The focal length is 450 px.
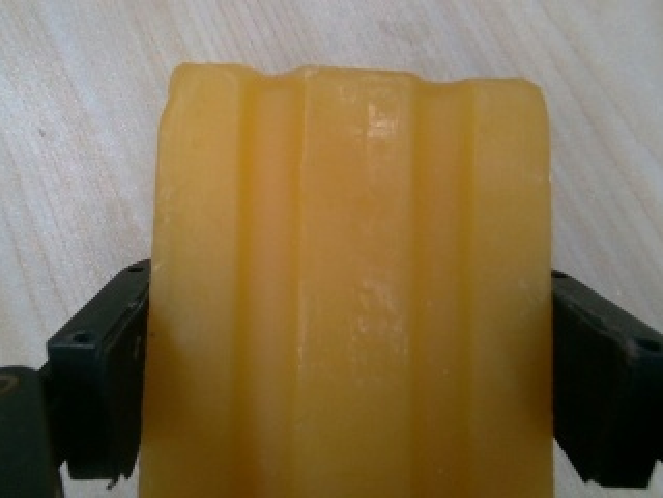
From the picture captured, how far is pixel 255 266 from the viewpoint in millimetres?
73

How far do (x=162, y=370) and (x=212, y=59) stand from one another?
2.99 inches

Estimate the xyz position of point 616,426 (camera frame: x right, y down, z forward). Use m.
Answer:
(0.042, 0.026, 0.070)

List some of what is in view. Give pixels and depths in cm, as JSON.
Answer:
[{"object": "block", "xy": [353, 301], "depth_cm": 7.3}]

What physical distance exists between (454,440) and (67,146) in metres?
0.10

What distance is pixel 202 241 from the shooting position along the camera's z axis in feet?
0.23

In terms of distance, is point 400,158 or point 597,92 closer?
point 400,158

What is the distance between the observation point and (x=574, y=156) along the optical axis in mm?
119

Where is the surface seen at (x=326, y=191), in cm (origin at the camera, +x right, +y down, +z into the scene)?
(-0.1, -0.9, 7.3)

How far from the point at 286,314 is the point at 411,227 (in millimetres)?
25

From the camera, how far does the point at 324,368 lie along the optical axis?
72 mm

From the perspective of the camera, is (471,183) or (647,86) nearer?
(471,183)

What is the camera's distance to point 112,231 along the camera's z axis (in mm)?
103

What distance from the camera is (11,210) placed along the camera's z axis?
0.10m

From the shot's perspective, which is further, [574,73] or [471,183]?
[574,73]

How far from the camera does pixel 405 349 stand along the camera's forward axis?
74mm

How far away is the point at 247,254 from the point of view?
0.239 ft
